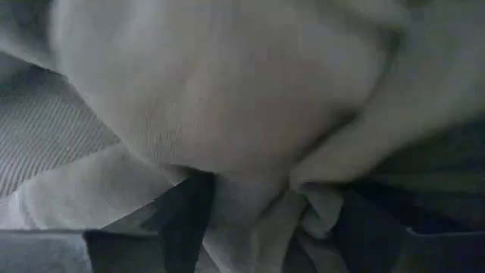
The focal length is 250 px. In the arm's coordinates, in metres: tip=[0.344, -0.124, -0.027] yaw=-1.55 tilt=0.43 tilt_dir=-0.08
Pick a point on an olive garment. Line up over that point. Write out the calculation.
Olive garment: pixel (261, 216)
Spot straight below the gripper: (267, 181)
Offset right in the image ≈ -0.004 m
Offset up in the image ≈ -0.012 m
Image right, in the arm's axes = (cos(yaw), sin(yaw)) = (cos(-1.55), sin(-1.55)) = (0.021, -1.000)
Image up, in the arm's axes = (-sin(yaw), cos(yaw)) = (1.000, 0.021)
Move = offset right × image right + offset up × image up = -0.004 × (0.021, -1.000) + (-0.012) × (1.000, 0.021) = (-0.012, 0.004) m
Goal = tip + move = (0.344, -0.124) + (-0.012, 0.004) = (0.332, -0.120) m
Distance to move = √((-0.012)² + 0.004²) = 0.013 m
Lined up before moving (within 0.02 m)? 0.013 < 0.02, so yes
